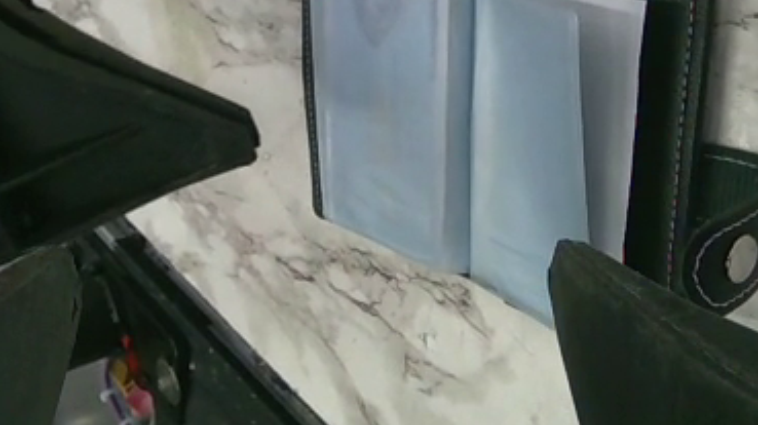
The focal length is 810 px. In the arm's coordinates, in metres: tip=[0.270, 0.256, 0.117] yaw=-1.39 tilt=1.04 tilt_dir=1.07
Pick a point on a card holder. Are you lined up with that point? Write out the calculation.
Card holder: at (730, 185)
Where the gripper would land, going straight down: (597, 170)
Offset right in the picture ≈ 0.025 m
Offset up in the picture ≈ -0.001 m
Picture right, in the arm's axes = (cos(yaw), sin(yaw)) = (cos(-1.39), sin(-1.39)) = (0.180, -0.984)
Picture up, in the arm's axes = (-sin(yaw), cos(yaw)) = (0.984, 0.180)
Move = offset right * picture right + offset up * picture up = 0.025 * (0.180, -0.984) + (-0.001) * (0.984, 0.180) = (0.004, -0.025) m
Goal = tip + move = (0.270, 0.256) + (0.004, -0.025) = (0.274, 0.231) m
Distance to move = sqrt(0.004^2 + (-0.025)^2) = 0.025 m
Lined up (within 0.02 m)? 0.025 >= 0.02, so no
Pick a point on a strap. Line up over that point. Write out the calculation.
Strap: at (730, 257)
Where the gripper would land, going straight down: (597, 170)
Offset right in the picture ≈ 0.039 m
Offset up in the picture ≈ -0.007 m
Picture right, in the arm's axes = (cos(yaw), sin(yaw)) = (cos(-1.39), sin(-1.39)) = (0.180, -0.984)
Picture up, in the arm's axes = (-sin(yaw), cos(yaw)) = (0.984, 0.180)
Move = offset right * picture right + offset up * picture up = 0.039 * (0.180, -0.984) + (-0.007) * (0.984, 0.180) = (0.000, -0.040) m
Goal = tip + move = (0.270, 0.256) + (0.000, -0.040) = (0.270, 0.216) m
Distance to move = sqrt(0.000^2 + (-0.040)^2) = 0.040 m
Lined up before moving (within 0.02 m)? 0.040 >= 0.02, so no
